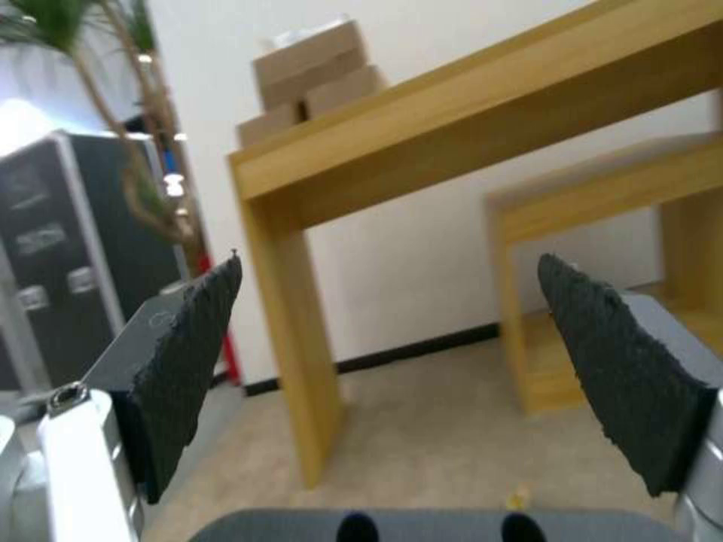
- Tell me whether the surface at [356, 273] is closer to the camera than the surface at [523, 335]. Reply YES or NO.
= NO
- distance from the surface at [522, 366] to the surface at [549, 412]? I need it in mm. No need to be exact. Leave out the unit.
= 121
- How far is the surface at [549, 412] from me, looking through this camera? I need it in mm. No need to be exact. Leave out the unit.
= 1018
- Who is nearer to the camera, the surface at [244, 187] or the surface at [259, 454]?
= surface at [244, 187]
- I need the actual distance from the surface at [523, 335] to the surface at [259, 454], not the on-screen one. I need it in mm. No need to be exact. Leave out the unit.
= 988
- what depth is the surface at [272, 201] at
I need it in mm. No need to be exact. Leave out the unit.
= 1120
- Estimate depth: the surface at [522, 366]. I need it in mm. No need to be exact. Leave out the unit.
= 1038
